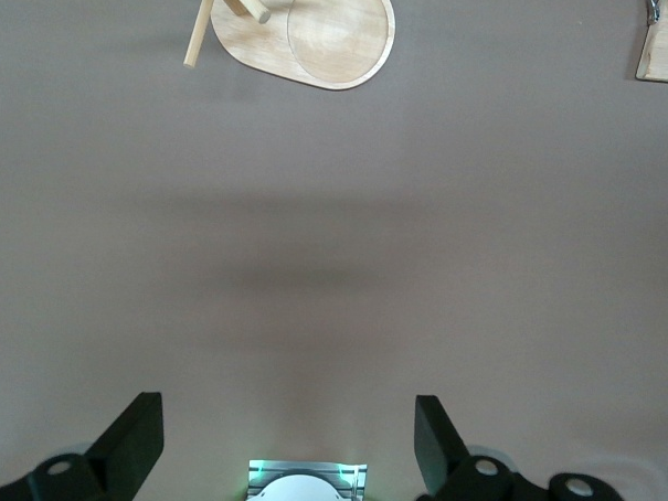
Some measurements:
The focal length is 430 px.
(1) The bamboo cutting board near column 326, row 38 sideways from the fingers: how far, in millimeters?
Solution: 19 mm to the right
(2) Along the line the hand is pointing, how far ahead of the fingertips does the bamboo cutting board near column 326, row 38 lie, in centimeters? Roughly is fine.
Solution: 36 cm
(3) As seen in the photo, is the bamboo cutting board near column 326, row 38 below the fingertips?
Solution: no
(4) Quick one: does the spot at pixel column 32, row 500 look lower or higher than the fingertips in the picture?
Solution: lower
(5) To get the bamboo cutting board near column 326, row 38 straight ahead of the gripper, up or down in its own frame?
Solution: up
